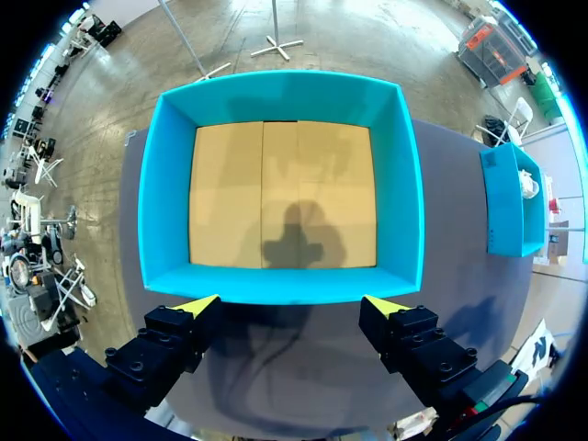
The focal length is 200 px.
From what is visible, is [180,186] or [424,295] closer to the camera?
[180,186]

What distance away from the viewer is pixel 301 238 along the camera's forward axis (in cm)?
33.7

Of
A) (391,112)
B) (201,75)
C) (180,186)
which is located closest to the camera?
(391,112)

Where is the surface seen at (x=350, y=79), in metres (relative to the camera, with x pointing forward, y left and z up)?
(0.207, -0.081, 0.204)

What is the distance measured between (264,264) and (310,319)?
0.464 feet

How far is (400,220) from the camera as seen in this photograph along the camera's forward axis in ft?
0.835

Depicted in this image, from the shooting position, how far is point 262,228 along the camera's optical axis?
337 mm

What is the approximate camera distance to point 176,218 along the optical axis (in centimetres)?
29.6

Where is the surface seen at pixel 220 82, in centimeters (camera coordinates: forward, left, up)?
(21.3, 10.5, 20.8)

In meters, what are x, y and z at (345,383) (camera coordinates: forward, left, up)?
(0.343, -0.130, -0.386)

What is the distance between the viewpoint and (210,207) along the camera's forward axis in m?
0.336

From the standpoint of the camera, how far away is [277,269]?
334 millimetres

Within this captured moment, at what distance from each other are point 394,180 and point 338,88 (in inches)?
6.47

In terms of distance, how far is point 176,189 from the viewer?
0.959ft

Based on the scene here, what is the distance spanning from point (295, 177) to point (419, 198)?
209mm

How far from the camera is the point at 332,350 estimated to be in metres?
0.343

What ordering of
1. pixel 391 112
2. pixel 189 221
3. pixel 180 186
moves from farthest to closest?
pixel 189 221 → pixel 180 186 → pixel 391 112

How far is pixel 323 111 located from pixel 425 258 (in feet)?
1.190

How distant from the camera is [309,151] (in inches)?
13.28

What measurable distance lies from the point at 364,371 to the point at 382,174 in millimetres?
441

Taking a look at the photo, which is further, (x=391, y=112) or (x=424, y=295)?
(x=424, y=295)

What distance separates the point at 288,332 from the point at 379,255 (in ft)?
0.752

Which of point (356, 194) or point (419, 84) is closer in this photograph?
point (356, 194)
